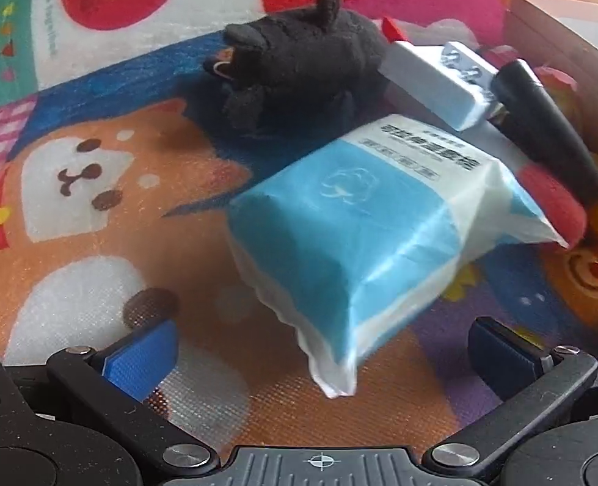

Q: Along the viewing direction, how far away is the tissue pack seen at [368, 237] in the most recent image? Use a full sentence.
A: From the lens, the tissue pack seen at [368, 237] in the most recent image is about 13.0 cm away.
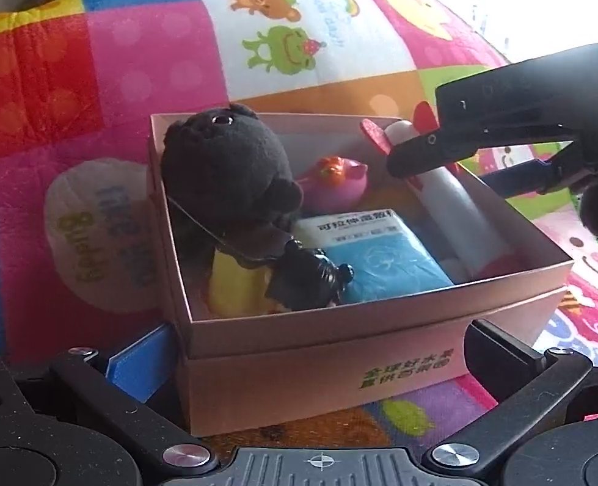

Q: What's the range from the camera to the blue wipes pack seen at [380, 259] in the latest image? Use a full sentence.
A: The estimated depth of the blue wipes pack seen at [380, 259] in the latest image from the camera is 22.8 cm.
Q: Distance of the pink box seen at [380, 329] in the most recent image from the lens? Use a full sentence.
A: The camera sees the pink box seen at [380, 329] in the most recent image at a depth of 17.3 cm.
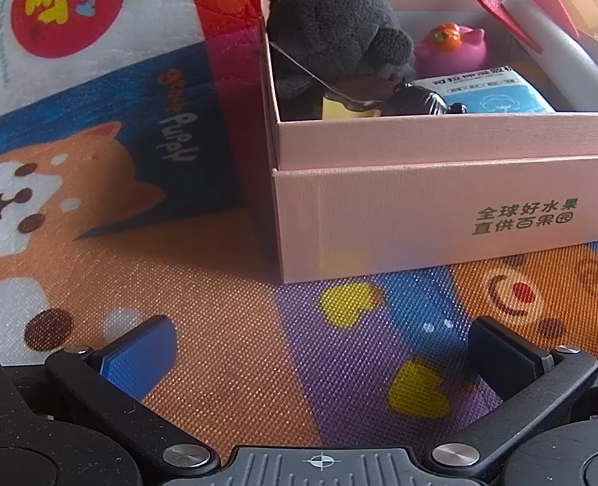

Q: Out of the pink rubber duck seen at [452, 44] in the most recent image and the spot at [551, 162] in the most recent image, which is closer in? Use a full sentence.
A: Of the pink rubber duck seen at [452, 44] in the most recent image and the spot at [551, 162] in the most recent image, the camera is closer to the spot at [551, 162] in the most recent image.
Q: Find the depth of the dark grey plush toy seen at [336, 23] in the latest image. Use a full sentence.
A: The camera's distance to the dark grey plush toy seen at [336, 23] in the latest image comes out to 19.6 cm.
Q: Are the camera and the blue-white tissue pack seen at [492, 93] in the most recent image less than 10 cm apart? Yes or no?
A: no
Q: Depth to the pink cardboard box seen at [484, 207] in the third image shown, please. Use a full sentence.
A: The distance from the camera to the pink cardboard box seen at [484, 207] in the third image shown is 16.0 cm.
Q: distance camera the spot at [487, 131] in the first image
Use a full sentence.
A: From the lens, the spot at [487, 131] in the first image is about 19.2 cm away.
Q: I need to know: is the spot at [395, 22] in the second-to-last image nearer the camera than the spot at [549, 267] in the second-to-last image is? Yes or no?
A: no
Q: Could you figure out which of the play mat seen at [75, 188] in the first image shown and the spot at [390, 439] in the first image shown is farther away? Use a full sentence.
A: Between the play mat seen at [75, 188] in the first image shown and the spot at [390, 439] in the first image shown, the object deeper in the scene is the play mat seen at [75, 188] in the first image shown.
